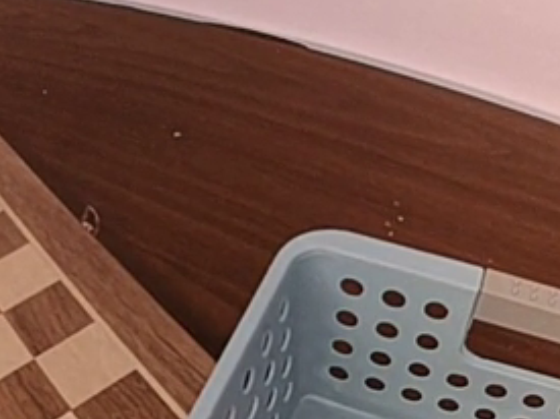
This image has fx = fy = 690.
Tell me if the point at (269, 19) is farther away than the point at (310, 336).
Yes
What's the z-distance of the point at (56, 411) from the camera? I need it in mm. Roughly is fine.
240 mm
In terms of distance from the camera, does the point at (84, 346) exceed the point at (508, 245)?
No
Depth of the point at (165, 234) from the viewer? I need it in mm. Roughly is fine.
347 mm
